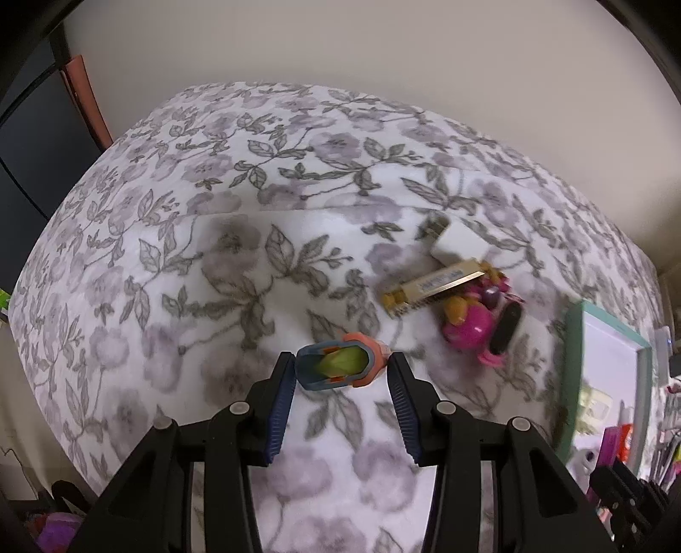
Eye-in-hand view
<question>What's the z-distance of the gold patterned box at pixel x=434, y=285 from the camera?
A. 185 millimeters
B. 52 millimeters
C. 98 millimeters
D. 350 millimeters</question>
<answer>A</answer>
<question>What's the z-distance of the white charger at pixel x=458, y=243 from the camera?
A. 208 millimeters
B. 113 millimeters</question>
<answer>A</answer>
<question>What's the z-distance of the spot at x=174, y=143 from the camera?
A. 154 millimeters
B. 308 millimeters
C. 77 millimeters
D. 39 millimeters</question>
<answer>B</answer>
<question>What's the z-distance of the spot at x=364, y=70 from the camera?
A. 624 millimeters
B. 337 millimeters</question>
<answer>B</answer>
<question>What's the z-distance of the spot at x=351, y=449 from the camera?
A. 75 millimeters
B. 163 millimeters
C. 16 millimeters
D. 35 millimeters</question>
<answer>B</answer>
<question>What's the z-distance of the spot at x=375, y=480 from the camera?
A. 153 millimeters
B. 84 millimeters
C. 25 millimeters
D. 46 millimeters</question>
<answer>A</answer>
